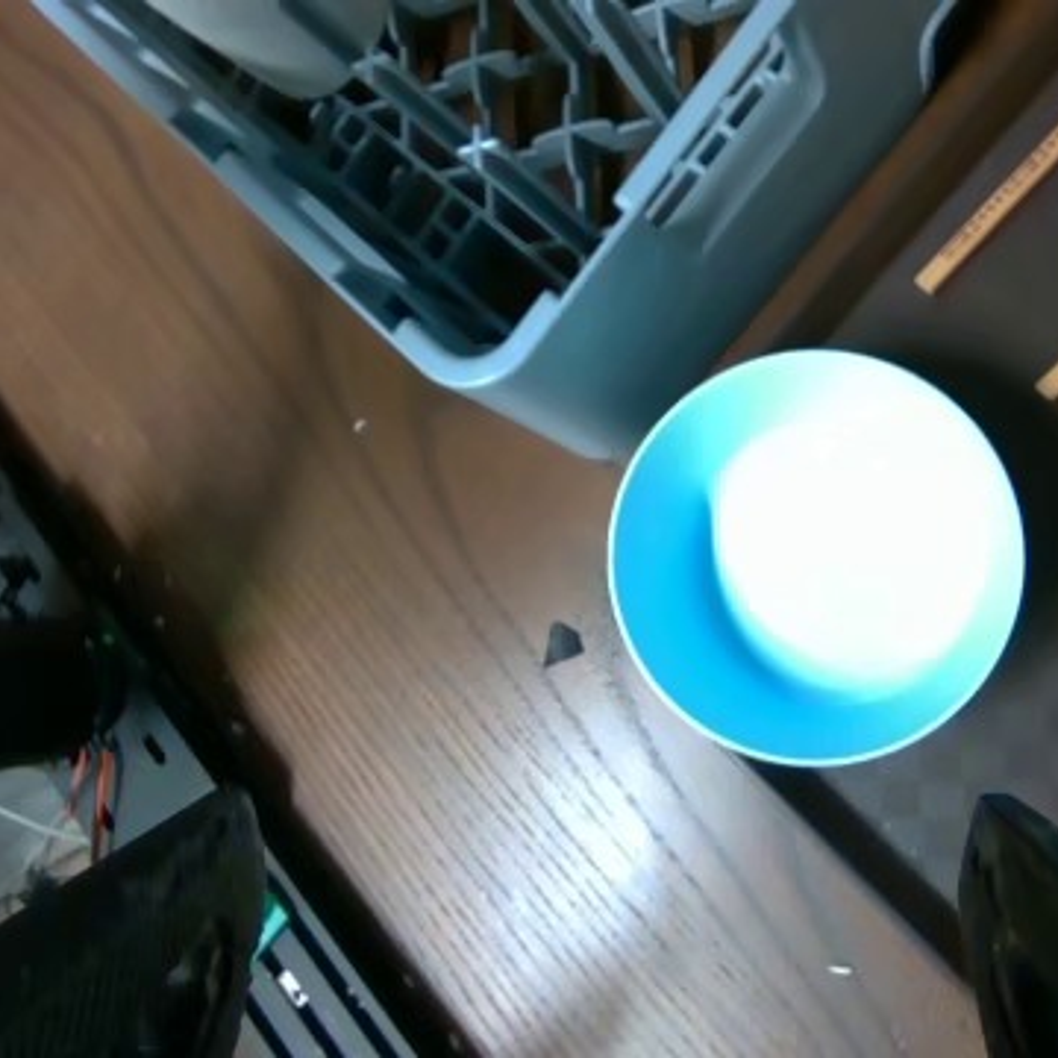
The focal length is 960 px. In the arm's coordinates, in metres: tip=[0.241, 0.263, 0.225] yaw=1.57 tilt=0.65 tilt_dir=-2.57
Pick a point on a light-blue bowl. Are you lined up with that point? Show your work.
Light-blue bowl: pixel (774, 715)
Spot straight below the gripper: (866, 714)
Gap right in the image: about -0.028 m
Gap up in the image: about -0.002 m
Image right, in the arm's axes = (cos(yaw), sin(yaw)) = (cos(1.57), sin(1.57)) = (0.001, 1.000)
Image up, in the arm's axes = (-sin(yaw), cos(yaw)) = (-1.000, 0.001)
Move = gap right * image right + gap up * image up = -0.028 * (0.001, 1.000) + (-0.002) * (-1.000, 0.001) = (0.002, -0.028) m
Target = tip + move = (0.241, 0.263) + (0.002, -0.028) = (0.243, 0.235) m
Length of the move = sqrt(0.002^2 + (-0.028)^2) = 0.028 m
Lined up (within 0.02 m)? 0.028 >= 0.02, so no
